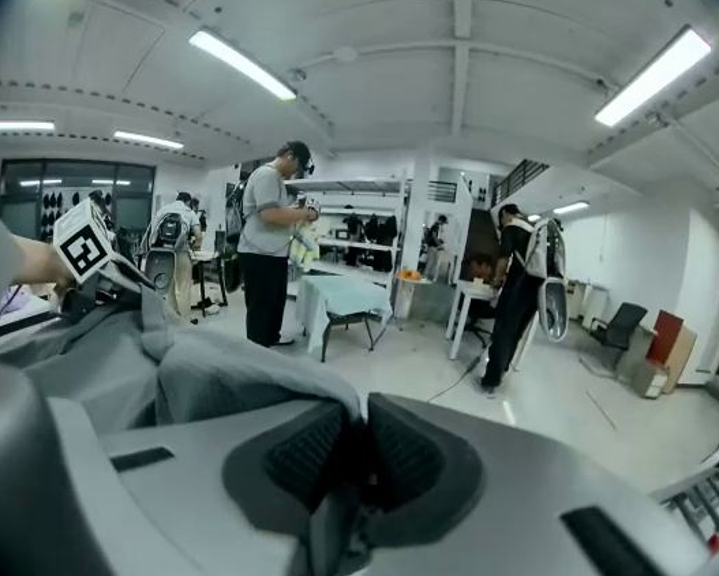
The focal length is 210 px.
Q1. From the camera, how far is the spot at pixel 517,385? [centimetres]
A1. 153.1 cm

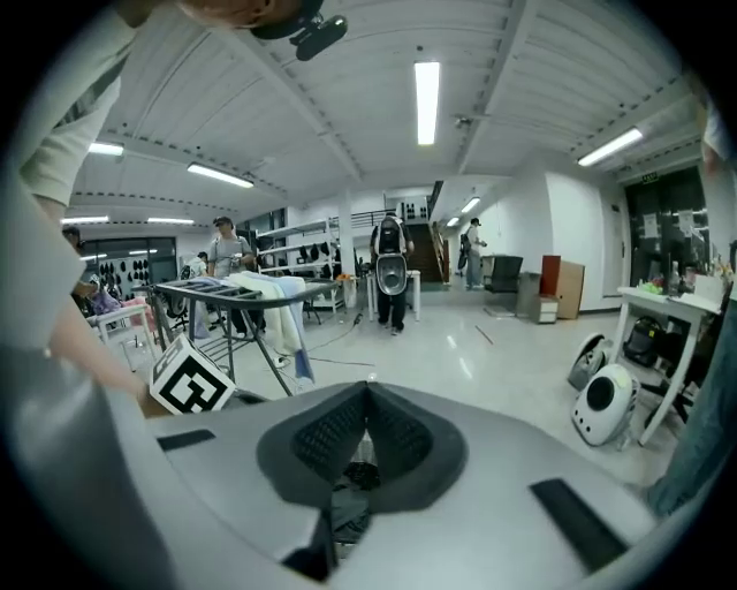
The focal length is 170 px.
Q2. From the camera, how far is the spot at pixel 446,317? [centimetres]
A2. 273.6 cm

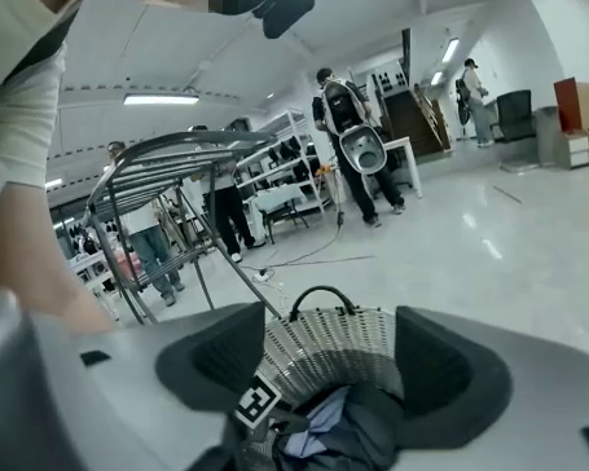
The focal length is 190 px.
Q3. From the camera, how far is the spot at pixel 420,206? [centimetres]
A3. 180.5 cm

